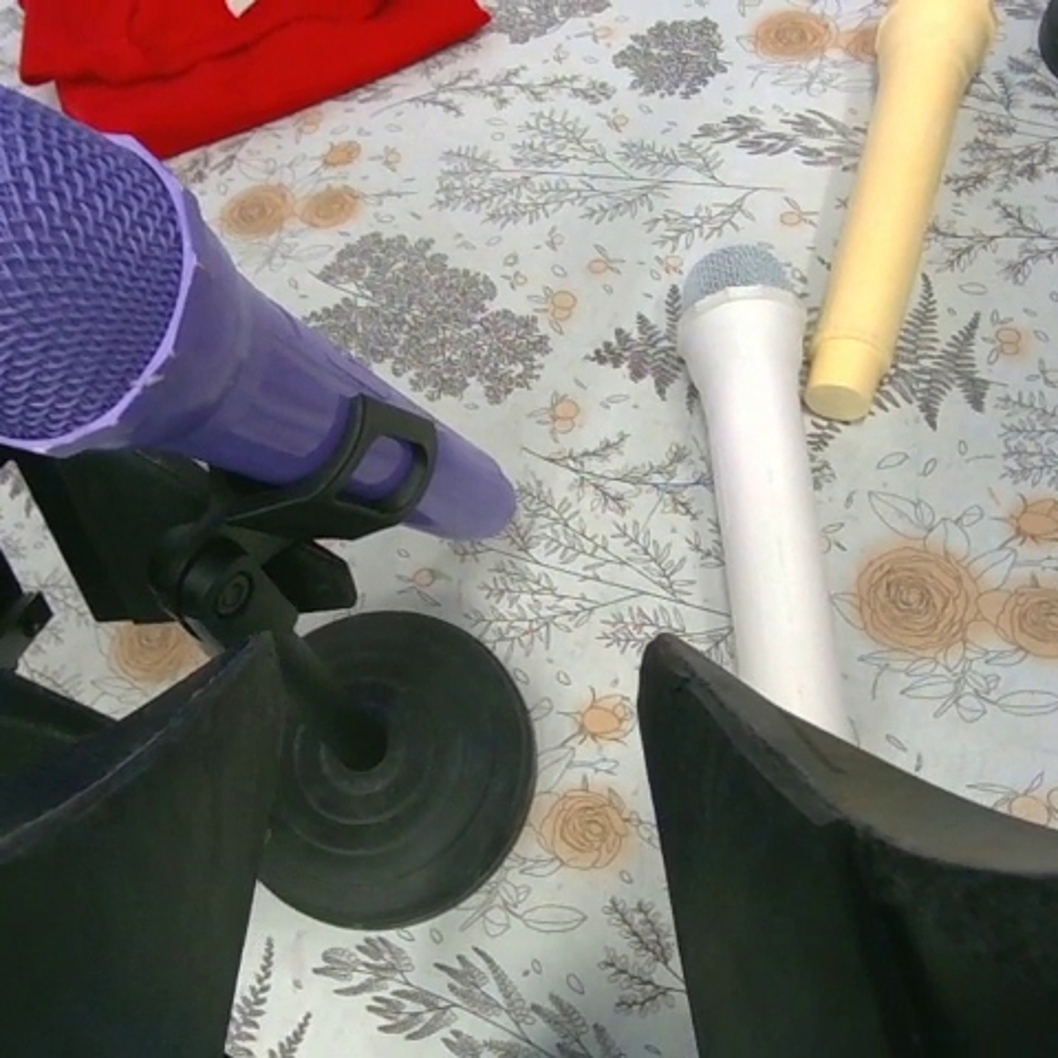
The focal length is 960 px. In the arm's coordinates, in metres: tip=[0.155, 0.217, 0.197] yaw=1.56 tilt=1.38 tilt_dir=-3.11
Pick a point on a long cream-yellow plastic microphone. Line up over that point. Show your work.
Long cream-yellow plastic microphone: pixel (860, 362)
Going straight down, the gripper lands at: (588, 871)
Error right in the image ≈ 0.114 m
Error up in the image ≈ 0.172 m
Image right, in the arm's axes = (cos(yaw), sin(yaw)) = (cos(1.56), sin(1.56)) = (0.011, 1.000)
Image up, in the arm's axes = (-sin(yaw), cos(yaw)) = (-1.000, 0.011)
Move = error right × image right + error up × image up = 0.114 × (0.011, 1.000) + 0.172 × (-1.000, 0.011) = (-0.171, 0.116) m
New position = tip + move = (0.155, 0.217) + (-0.171, 0.116) = (-0.016, 0.333) m
Length of the move = √((-0.171)² + 0.116²) = 0.207 m
Already lined up (within 0.02 m)? 0.207 ≥ 0.02, so no
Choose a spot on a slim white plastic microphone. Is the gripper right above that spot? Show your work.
Slim white plastic microphone: pixel (743, 320)
Going straight down, the gripper lands at: (588, 871)
Error right in the image ≈ 0.073 m
Error up in the image ≈ 0.184 m
Image right, in the arm's axes = (cos(yaw), sin(yaw)) = (cos(1.56), sin(1.56)) = (0.011, 1.000)
Image up, in the arm's axes = (-sin(yaw), cos(yaw)) = (-1.000, 0.011)
Move = error right × image right + error up × image up = 0.073 × (0.011, 1.000) + 0.184 × (-1.000, 0.011) = (-0.183, 0.075) m
New position = tip + move = (0.155, 0.217) + (-0.183, 0.075) = (-0.028, 0.292) m
Length of the move = √((-0.183)² + 0.075²) = 0.198 m
Lined up (within 0.02 m)? 0.198 ≥ 0.02, so no
